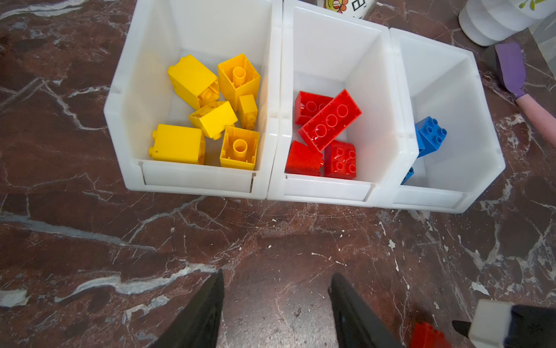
If this photo were rotated 90 degrees counterclockwise, would the yellow brick at (180, 145) be above or below the blue plastic brick at (433, 134)?
below
To crop away whatever lies beyond the yellow brick at (180, 145), on the side opposite the blue plastic brick at (433, 134), which edge of the image would you trim, right or left?
left
